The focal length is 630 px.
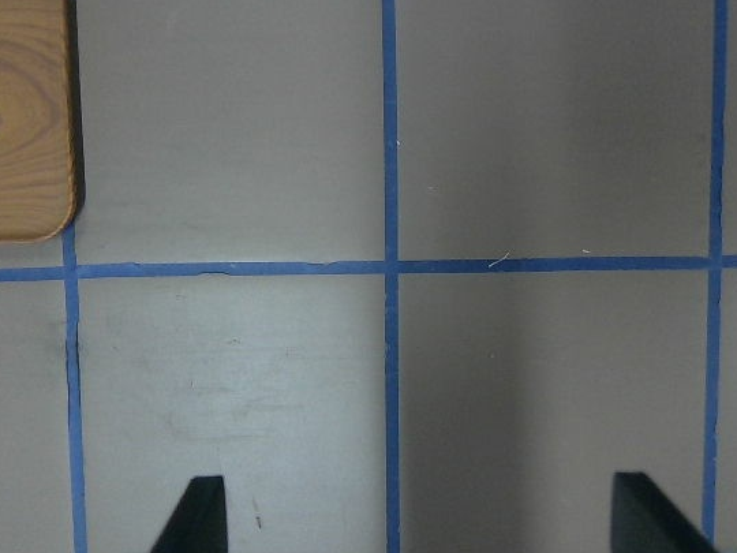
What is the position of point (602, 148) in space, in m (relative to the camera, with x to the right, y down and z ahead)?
(0.172, -0.095, 0.463)

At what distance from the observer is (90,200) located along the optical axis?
46.8cm

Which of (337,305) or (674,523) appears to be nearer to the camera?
(674,523)

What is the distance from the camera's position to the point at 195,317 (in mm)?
475

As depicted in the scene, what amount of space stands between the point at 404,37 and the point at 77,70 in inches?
9.53

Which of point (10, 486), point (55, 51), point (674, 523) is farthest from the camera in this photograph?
point (10, 486)

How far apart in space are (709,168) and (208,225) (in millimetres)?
373

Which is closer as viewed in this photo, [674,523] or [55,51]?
[674,523]

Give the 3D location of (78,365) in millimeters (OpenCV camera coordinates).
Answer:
(-219, 67, 478)

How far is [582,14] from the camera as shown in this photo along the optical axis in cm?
45.5

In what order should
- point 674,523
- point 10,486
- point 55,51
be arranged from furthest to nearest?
point 10,486, point 55,51, point 674,523

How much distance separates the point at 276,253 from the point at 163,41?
176mm

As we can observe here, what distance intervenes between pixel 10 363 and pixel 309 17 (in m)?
0.343

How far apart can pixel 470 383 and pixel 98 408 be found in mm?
281

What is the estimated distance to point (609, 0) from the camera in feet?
1.488

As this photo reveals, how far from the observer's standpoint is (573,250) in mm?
469

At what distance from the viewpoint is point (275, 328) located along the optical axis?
18.70 inches

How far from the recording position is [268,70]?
18.09 inches

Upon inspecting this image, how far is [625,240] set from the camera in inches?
18.43

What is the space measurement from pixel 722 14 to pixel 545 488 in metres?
0.374

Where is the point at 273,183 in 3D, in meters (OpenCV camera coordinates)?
(-0.070, -0.069, 0.466)

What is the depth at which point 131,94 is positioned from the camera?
0.461 m
